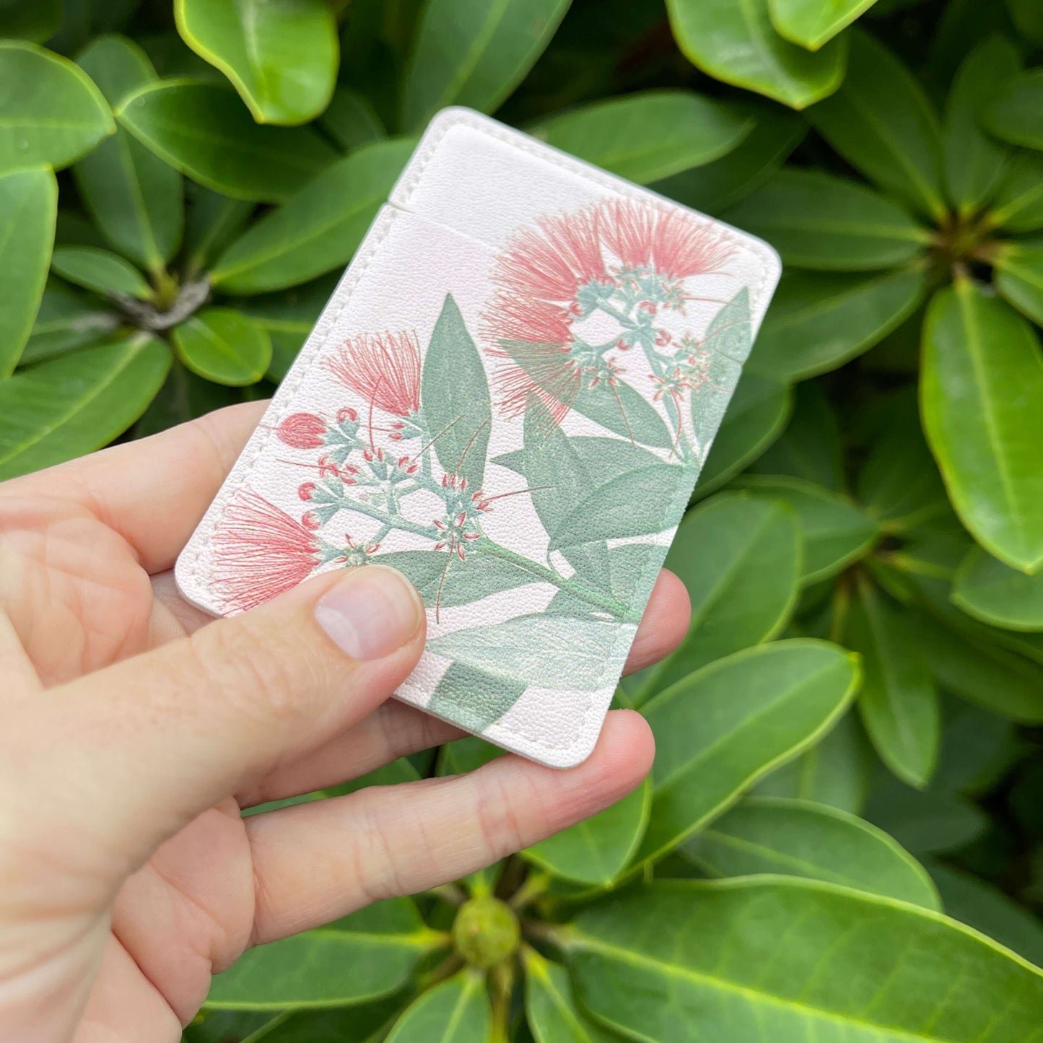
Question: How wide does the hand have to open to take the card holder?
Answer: 0.066 meters

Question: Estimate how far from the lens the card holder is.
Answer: 0.215 meters

